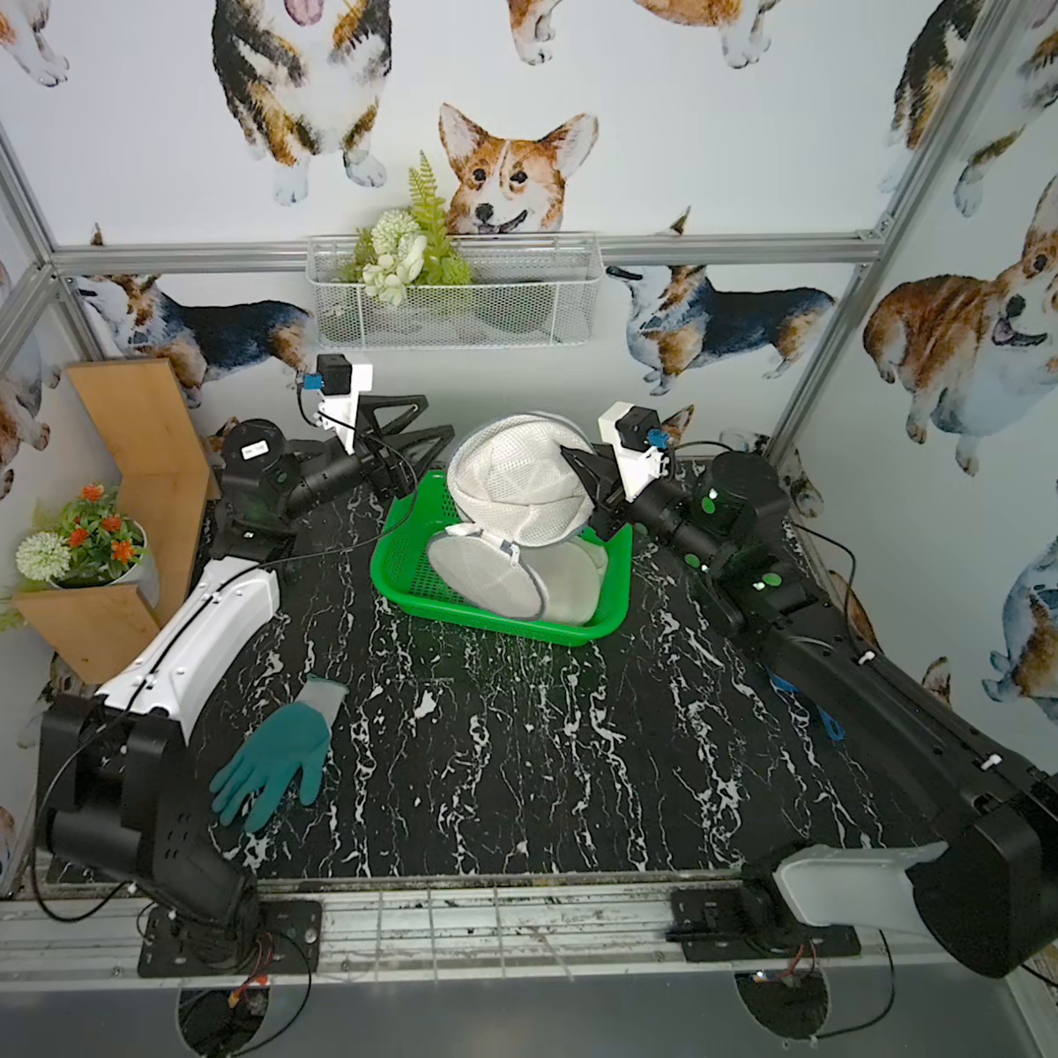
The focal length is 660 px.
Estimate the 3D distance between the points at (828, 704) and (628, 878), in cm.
41.8
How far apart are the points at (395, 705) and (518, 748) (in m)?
0.182
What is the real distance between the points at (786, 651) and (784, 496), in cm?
12.7
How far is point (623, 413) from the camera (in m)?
0.600
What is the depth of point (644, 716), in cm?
92.6
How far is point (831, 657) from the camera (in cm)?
51.3
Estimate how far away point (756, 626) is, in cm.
55.6
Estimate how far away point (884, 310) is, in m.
0.985
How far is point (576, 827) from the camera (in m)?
0.834
